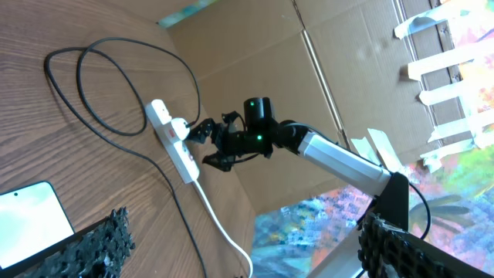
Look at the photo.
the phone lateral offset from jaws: Left by 219 mm.
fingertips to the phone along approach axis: 120 mm.
